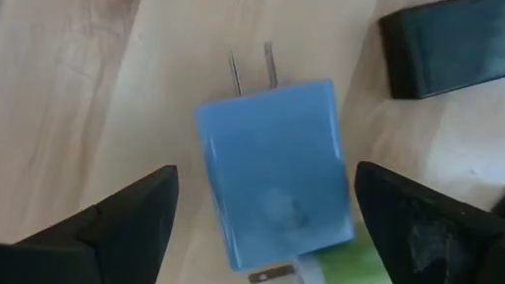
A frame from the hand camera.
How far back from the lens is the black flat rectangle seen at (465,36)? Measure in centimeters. About 11.6 centimeters.
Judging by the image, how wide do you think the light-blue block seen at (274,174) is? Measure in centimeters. About 4.2 centimeters.
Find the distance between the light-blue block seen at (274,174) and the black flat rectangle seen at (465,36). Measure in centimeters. About 8.8 centimeters.
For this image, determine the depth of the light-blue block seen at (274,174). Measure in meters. About 0.098 meters.
